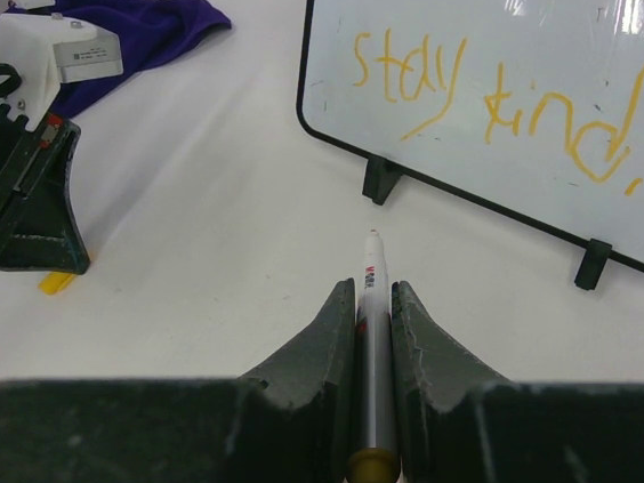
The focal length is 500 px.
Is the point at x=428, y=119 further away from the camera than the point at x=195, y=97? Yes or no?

No.

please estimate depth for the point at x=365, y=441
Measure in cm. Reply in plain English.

Its depth is about 8cm.

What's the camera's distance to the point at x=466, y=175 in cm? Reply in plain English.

32cm.

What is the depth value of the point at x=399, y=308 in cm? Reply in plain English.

Somewhere near 12cm.

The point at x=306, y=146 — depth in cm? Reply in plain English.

Approximately 41cm.

